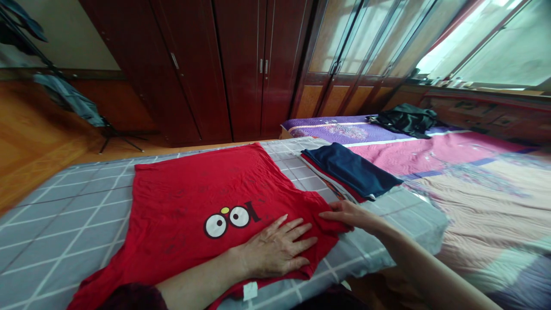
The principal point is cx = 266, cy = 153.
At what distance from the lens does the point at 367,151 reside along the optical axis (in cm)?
92.3

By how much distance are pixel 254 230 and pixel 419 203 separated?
1.505ft

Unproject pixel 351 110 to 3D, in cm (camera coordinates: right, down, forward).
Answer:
(116.7, -78.2, 184.6)

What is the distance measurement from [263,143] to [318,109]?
4.840 ft

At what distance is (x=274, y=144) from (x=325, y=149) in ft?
0.72

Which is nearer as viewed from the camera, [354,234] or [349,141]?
[354,234]

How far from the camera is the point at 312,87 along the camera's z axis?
1.47m

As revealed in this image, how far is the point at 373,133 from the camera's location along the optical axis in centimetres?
117.6

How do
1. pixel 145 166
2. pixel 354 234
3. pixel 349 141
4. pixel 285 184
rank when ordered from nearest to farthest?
pixel 354 234
pixel 285 184
pixel 145 166
pixel 349 141

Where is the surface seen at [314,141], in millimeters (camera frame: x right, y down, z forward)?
(234, -77, 655)

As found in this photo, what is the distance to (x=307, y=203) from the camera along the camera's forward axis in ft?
1.11

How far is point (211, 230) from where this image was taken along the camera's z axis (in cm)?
28.9

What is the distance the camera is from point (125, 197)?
0.36 metres

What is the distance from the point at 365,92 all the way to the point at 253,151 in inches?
77.76

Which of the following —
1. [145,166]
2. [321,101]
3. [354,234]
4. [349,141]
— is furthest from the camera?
[321,101]

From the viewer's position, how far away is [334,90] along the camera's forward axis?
5.083 feet

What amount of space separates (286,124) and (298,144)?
0.73 m

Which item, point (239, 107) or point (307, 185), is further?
point (239, 107)

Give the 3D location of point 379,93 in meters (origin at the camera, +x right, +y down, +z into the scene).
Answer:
(1.420, -0.989, 1.694)

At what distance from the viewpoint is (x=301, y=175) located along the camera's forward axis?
44.7 cm

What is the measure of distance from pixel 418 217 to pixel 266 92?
154.3cm

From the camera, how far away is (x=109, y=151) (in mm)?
1552

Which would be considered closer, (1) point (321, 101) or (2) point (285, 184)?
(2) point (285, 184)
